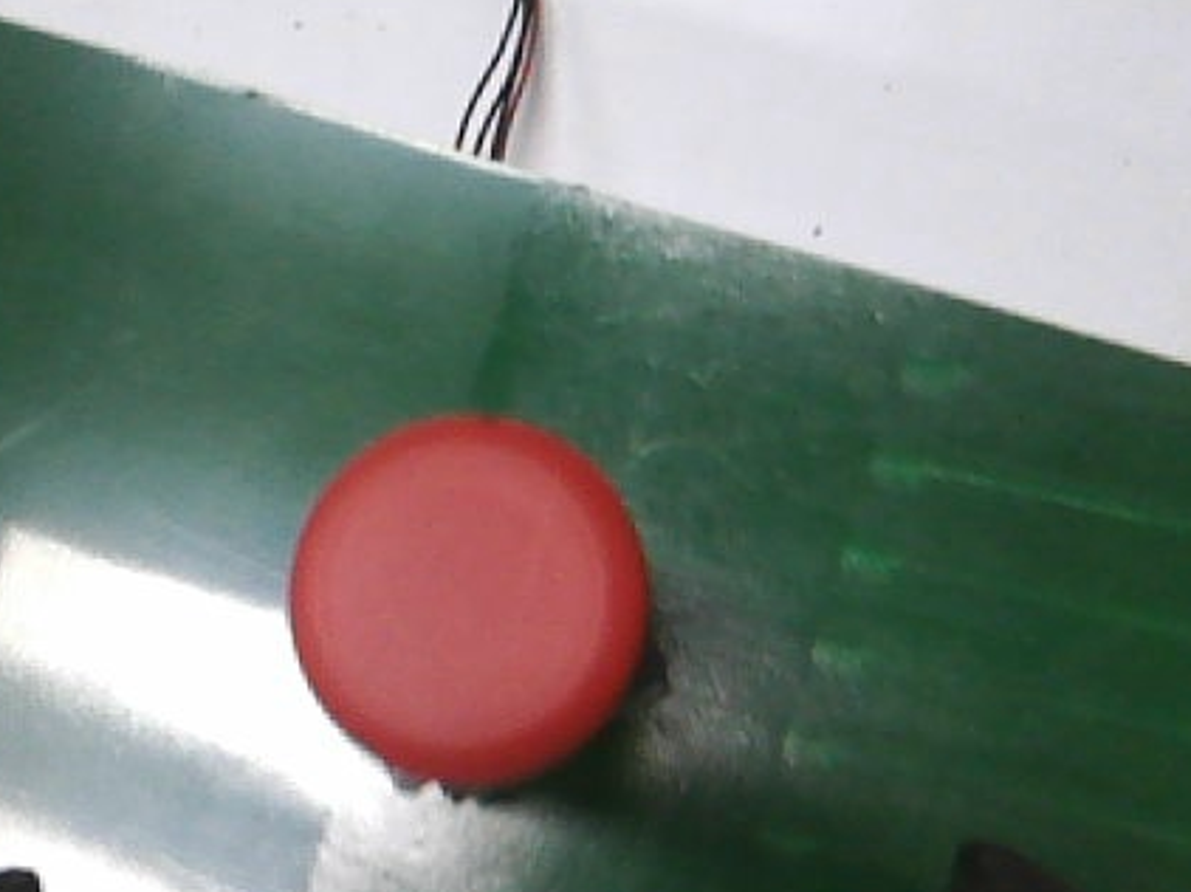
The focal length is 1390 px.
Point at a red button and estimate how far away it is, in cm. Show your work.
Pixel: (475, 599)
Edge pixels: (341, 468), (602, 730)
Size in pixels = sqrt((602 - 341)^2 + (730 - 468)^2) = 370 px
Physical size ≈ 4.0 cm
Depth = focal length * physical size / size in pixels = 1390 * 4.0 / 370 = 15.0 cm
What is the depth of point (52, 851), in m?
0.218
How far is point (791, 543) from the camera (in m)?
0.214
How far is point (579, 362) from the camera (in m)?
0.222
